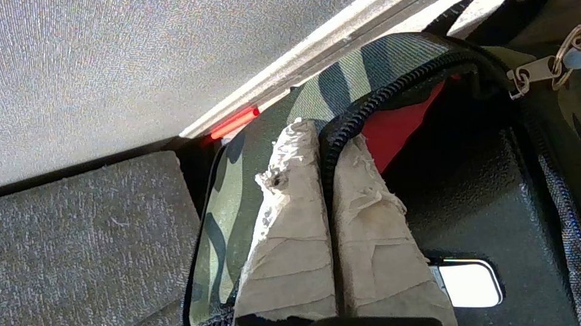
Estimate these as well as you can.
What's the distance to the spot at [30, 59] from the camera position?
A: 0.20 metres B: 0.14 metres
A

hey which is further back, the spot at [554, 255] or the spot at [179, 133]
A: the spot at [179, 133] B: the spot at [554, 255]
A

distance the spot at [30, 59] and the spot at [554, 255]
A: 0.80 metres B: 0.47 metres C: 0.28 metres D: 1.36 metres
C

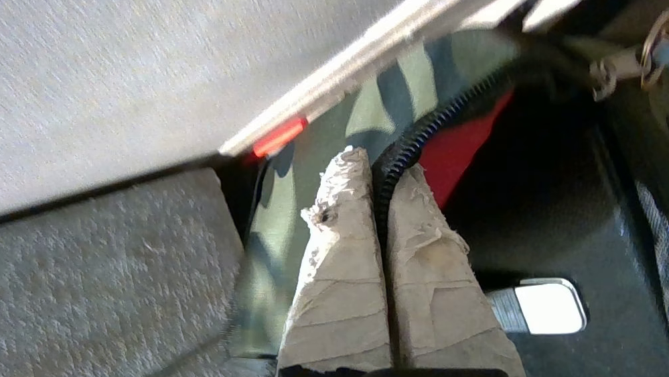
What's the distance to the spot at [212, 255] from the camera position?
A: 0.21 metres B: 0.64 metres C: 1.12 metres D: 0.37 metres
B

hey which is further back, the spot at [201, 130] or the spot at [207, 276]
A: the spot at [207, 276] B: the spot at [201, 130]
A

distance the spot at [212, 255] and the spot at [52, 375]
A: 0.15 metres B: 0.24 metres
B

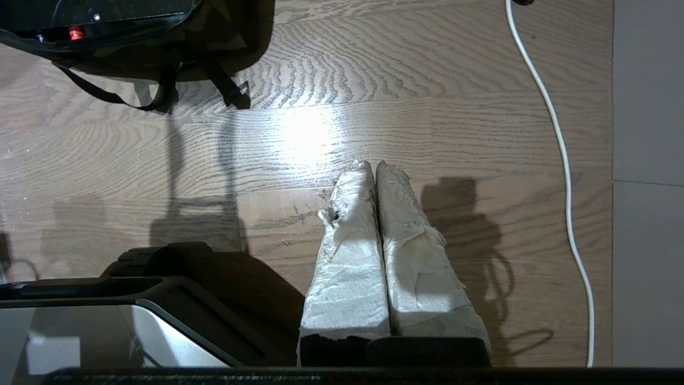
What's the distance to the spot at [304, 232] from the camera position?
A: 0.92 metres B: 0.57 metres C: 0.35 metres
B

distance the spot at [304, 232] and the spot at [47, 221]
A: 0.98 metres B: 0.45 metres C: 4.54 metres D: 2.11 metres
B

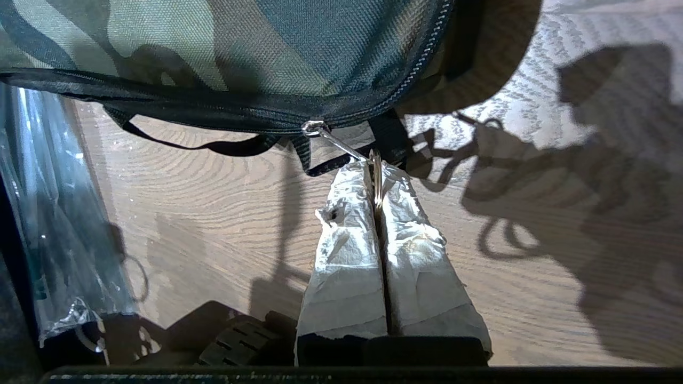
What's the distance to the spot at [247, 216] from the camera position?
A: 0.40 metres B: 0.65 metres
A

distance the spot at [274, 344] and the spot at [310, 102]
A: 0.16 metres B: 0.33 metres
B

